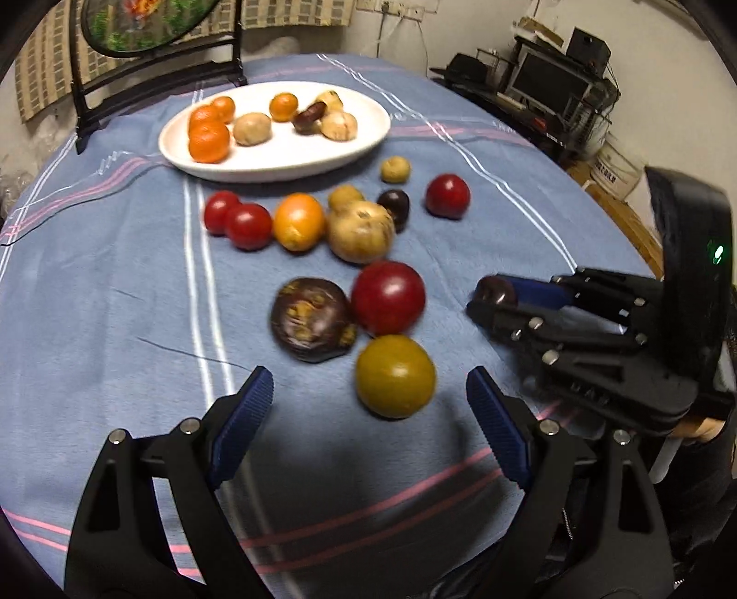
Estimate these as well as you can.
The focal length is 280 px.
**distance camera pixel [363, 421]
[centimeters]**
Roughly 12.8 cm from the viewpoint.

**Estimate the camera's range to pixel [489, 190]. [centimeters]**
Looks like 27.3 cm.

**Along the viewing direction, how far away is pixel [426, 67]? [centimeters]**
It's about 109.0 cm away.

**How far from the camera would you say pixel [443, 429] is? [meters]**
0.129 m, roughly.

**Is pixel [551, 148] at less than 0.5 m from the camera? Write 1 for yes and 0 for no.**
0

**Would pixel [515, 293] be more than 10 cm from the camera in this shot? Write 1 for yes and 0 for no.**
1

